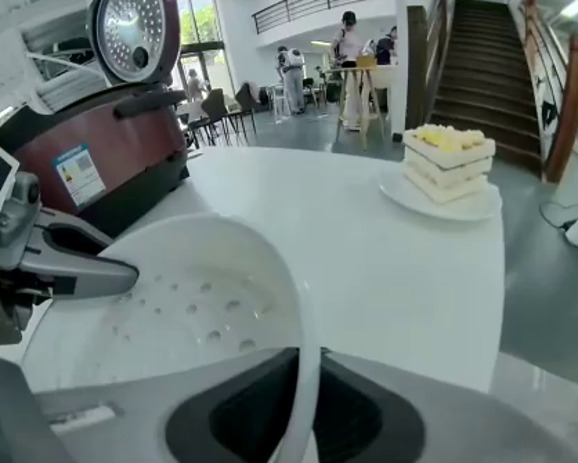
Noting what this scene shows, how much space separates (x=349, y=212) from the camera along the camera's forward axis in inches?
8.90

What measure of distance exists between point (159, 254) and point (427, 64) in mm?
2352

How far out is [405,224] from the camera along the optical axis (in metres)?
0.193

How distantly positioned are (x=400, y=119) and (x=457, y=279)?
7.111 feet

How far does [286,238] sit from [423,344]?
0.151 meters

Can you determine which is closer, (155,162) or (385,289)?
(385,289)

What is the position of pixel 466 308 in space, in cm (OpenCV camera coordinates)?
(12.7, 5.5, 11.3)

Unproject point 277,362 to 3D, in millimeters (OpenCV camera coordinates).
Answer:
(-6, 61, 87)

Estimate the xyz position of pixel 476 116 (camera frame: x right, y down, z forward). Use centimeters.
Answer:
(192.0, -123.6, 153.3)

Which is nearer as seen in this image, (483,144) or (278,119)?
(483,144)

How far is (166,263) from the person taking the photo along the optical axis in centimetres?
17.6

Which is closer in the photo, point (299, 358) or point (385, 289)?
point (299, 358)

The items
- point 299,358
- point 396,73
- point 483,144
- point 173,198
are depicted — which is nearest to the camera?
point 299,358

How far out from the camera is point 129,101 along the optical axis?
215 mm

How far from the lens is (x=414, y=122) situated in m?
1.665

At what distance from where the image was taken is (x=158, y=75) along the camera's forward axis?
0.312 m

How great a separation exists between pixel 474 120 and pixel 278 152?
2350 mm

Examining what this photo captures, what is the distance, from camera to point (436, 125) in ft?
5.667

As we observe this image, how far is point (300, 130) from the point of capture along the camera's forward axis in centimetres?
293.9

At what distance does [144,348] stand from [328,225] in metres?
0.206

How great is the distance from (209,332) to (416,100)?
2.260 meters

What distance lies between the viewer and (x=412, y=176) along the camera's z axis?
8.93 inches

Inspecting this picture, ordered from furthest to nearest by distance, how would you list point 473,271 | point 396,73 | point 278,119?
point 278,119 > point 396,73 > point 473,271
